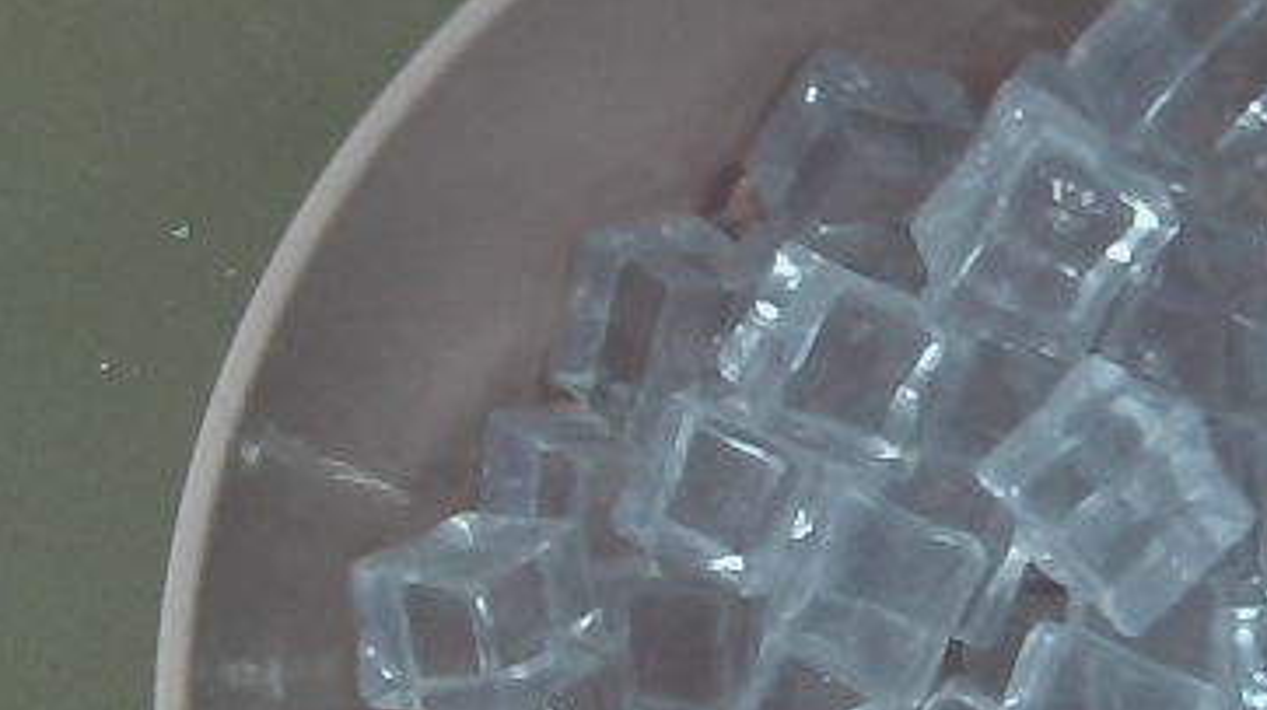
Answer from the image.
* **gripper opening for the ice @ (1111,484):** 2.7 cm
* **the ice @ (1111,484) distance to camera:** 19.6 cm
